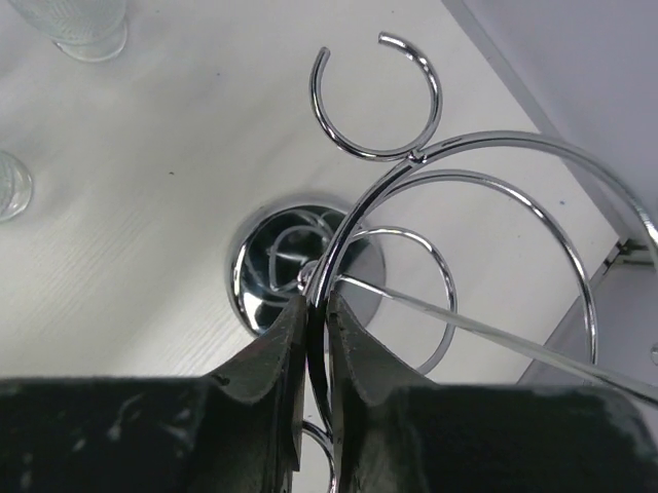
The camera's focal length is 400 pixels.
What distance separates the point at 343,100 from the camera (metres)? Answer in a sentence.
From the viewpoint of this photo, the point at 343,100 is 0.374 meters away.
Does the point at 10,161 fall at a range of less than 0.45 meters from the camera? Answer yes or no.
Yes
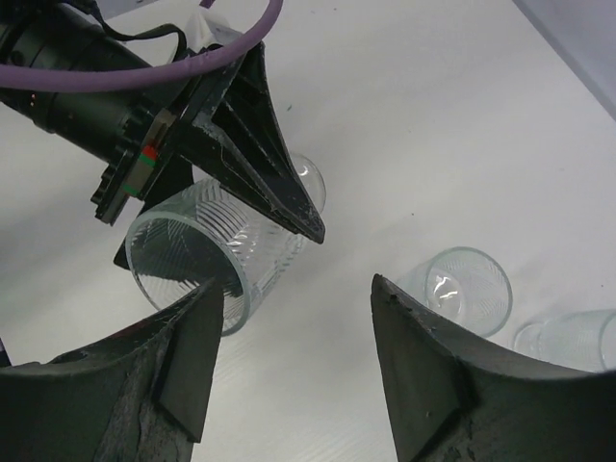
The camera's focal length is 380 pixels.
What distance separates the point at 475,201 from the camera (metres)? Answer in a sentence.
From the viewpoint of this photo, the point at 475,201 is 0.414 meters away.
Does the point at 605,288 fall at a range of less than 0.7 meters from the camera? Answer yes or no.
Yes
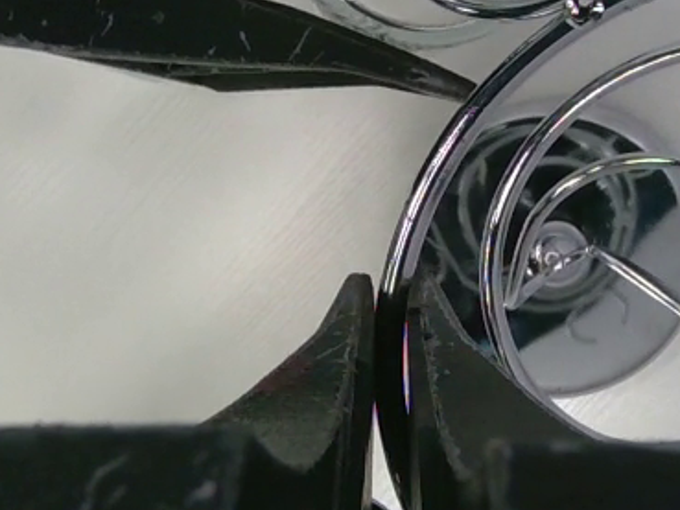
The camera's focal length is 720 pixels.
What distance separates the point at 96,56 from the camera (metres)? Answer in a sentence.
From the viewpoint of this photo, the point at 96,56 is 0.137 meters away.
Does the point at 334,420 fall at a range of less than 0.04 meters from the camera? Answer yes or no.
No
